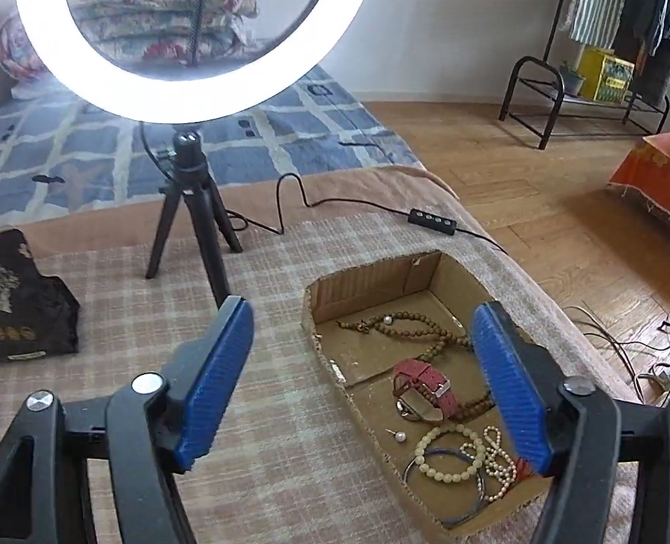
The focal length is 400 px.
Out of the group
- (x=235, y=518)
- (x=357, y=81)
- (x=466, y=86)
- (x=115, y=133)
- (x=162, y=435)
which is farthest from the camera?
(x=466, y=86)

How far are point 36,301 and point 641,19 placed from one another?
244.3 centimetres

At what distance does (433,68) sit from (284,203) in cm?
156.9

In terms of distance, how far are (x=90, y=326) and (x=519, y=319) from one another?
479 millimetres

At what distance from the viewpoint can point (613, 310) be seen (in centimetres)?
91.1

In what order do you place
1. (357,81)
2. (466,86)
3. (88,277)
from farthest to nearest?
(466,86)
(357,81)
(88,277)

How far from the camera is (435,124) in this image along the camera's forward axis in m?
1.651

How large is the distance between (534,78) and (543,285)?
56.34 inches

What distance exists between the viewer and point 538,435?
67mm

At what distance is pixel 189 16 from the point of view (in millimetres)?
219

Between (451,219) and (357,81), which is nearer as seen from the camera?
(451,219)

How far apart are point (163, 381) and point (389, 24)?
71.38 inches

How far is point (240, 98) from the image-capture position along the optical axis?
27.6 centimetres

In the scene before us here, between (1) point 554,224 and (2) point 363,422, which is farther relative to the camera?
(1) point 554,224

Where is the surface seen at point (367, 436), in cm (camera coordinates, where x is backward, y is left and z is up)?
(-28.3, -2.3, -12.6)

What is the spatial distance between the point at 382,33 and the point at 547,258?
1196 mm

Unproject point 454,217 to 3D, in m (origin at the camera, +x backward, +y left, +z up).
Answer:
(-0.568, -0.177, 0.078)

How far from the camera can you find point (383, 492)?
11.48 inches

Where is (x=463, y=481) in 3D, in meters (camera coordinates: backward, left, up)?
(-0.293, -0.103, -0.182)

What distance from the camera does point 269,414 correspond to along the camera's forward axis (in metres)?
0.334

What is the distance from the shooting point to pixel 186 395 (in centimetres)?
7.5

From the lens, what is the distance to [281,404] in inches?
13.49

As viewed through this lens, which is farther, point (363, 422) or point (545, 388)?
point (363, 422)
